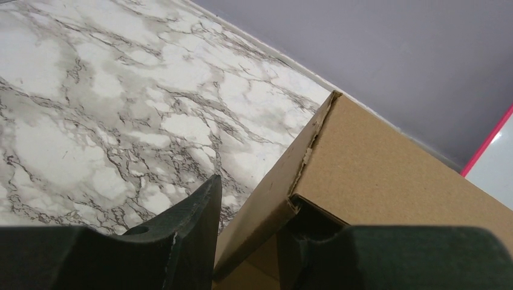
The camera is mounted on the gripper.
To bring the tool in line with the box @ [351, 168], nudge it right.
